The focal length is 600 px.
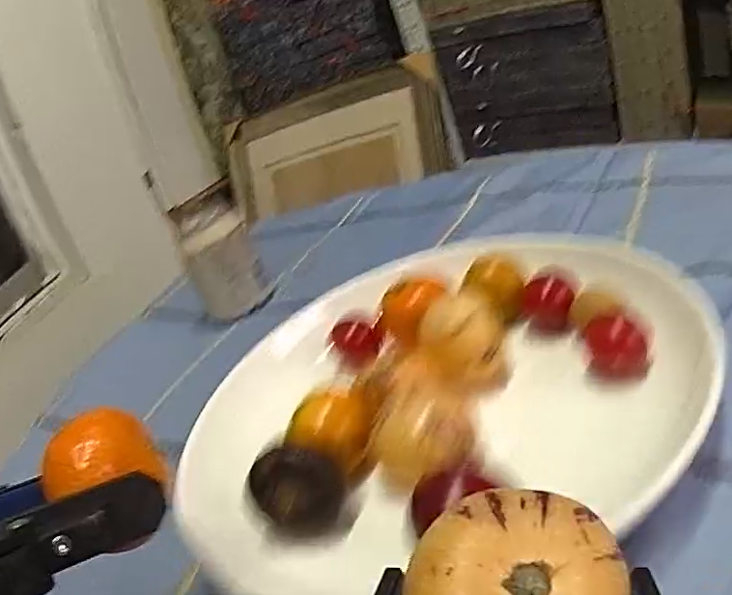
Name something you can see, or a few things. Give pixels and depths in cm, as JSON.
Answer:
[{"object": "tangerine", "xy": [95, 452], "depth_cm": 17.0}, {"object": "plate", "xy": [660, 421], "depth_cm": 21.0}]

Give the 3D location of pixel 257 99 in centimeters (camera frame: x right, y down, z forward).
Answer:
(-34.4, -59.5, 169.9)

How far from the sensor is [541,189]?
516mm

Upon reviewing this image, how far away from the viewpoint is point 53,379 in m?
1.312

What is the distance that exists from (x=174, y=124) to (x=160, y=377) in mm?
1296

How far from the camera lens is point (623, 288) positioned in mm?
282

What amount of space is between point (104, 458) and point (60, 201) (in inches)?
55.28

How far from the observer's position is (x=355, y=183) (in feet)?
4.783

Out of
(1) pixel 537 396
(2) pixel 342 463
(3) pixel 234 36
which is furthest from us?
(3) pixel 234 36

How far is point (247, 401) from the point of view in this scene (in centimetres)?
32.7

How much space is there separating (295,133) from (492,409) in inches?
53.45

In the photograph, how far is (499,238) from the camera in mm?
458

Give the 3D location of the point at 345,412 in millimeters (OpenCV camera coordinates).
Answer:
(-9, 49, 251)

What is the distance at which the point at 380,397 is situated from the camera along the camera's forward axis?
256 mm

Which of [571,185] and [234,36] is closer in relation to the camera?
[571,185]

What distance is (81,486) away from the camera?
16.5cm

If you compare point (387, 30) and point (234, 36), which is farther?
point (234, 36)

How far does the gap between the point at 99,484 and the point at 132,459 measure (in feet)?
0.054
